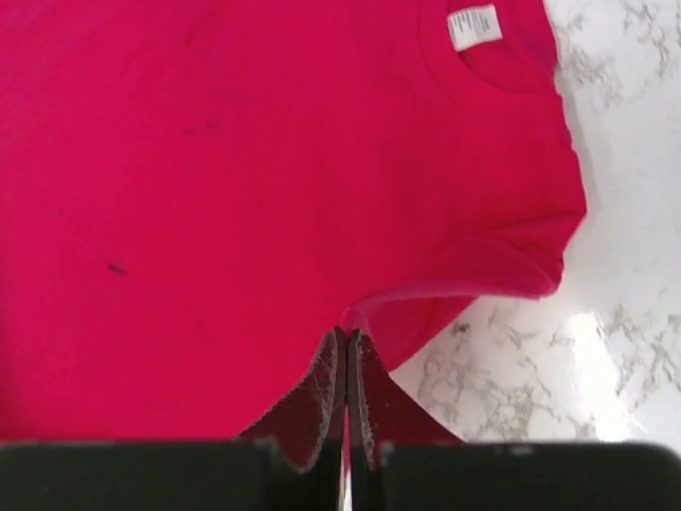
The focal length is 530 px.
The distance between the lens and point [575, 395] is 30.7 cm.
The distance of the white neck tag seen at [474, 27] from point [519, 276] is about 16.1 cm.
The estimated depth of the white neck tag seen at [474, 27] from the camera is 33.2 cm.
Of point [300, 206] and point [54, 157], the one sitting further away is point [54, 157].
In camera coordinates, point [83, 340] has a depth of 42.5 cm.
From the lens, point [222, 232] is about 38.7 cm away.
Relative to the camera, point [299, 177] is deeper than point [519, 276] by 7.0 cm.
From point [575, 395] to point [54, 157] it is 43.8 cm.
